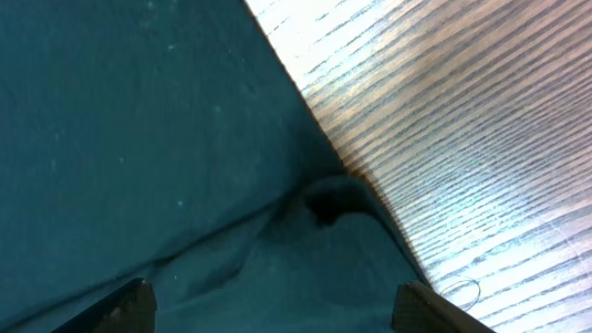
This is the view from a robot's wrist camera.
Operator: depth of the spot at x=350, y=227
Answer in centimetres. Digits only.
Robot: 19.7
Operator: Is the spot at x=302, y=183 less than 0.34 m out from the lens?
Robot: Yes.
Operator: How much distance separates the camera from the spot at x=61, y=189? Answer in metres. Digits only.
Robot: 0.230
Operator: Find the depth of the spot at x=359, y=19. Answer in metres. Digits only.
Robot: 0.162
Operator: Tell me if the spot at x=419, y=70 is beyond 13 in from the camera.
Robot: No.
